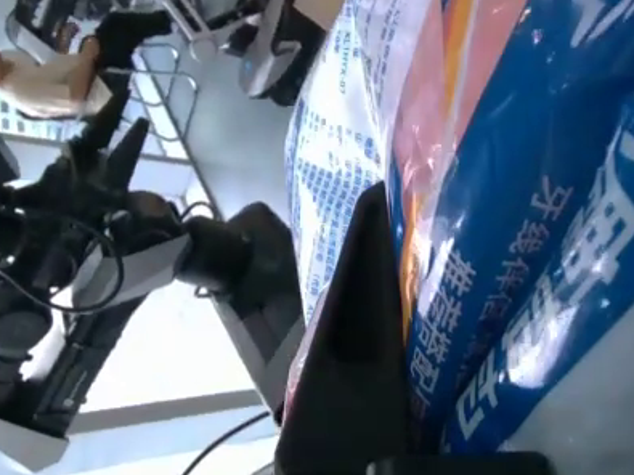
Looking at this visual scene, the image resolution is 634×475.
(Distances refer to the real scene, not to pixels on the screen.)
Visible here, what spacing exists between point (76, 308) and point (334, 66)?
0.517 meters

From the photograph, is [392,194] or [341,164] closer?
[392,194]

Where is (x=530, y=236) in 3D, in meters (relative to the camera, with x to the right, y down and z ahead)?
(0.025, 0.000, 0.060)

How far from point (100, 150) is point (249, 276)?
21.4 centimetres

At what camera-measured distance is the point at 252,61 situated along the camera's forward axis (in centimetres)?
219.6

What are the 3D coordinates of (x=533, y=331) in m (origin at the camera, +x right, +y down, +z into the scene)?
(0.026, 0.011, 0.060)

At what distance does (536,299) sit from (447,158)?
0.073ft

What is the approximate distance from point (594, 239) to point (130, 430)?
1995mm

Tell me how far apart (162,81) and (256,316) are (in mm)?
3515

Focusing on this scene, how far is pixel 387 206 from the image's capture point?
101 mm

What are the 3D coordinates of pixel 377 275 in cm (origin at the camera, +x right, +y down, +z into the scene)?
(1.1, 0.7, 9.1)

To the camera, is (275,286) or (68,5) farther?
(68,5)

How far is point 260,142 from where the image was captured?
2625 mm

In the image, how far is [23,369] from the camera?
2.068ft

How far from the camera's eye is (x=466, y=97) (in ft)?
0.218

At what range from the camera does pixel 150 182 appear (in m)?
3.250

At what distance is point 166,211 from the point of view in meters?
0.602

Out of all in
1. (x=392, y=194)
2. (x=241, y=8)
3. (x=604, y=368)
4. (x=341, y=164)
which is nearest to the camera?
(x=604, y=368)

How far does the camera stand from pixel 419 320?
3.01 inches

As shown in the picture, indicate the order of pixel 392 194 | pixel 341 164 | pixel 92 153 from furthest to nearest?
pixel 92 153
pixel 341 164
pixel 392 194

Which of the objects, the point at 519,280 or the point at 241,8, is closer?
the point at 519,280

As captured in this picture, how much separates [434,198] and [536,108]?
2.1cm

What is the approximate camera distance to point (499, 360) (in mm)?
66
